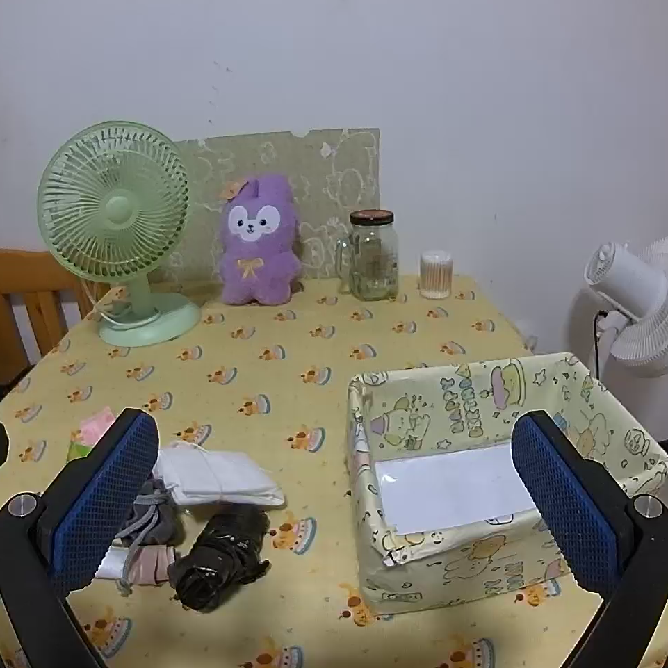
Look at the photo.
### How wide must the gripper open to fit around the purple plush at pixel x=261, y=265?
About 4.8 in.

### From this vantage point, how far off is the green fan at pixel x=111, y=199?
About 18.4 in.

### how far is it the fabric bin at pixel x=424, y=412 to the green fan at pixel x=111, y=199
About 16.8 in.

